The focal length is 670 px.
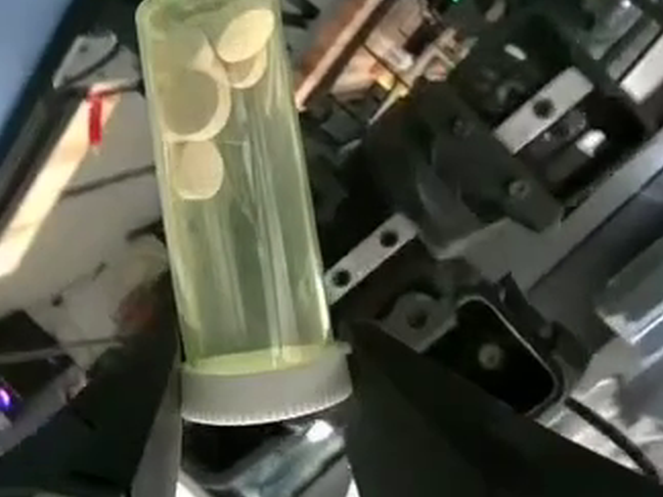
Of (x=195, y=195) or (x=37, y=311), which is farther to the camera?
(x=37, y=311)

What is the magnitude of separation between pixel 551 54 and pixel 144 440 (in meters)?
0.189

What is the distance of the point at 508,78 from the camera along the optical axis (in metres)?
0.216

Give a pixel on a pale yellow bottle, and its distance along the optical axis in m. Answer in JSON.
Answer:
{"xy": [236, 187], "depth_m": 0.095}

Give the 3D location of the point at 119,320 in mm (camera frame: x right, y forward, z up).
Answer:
(-1851, 5609, -626)

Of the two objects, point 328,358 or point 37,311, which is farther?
point 37,311

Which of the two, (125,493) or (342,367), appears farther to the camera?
(342,367)

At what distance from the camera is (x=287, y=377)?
88mm

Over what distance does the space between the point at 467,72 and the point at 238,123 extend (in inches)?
5.38

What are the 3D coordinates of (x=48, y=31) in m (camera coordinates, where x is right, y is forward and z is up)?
(-0.232, 0.515, 0.179)

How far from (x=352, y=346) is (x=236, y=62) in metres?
0.046

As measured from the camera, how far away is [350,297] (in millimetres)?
231

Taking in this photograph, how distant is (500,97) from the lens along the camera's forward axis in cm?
21.7

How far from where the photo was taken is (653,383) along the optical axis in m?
3.420

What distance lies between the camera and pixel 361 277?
0.226m

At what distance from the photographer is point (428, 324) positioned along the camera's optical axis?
0.237m

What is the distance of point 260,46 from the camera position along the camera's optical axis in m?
0.101
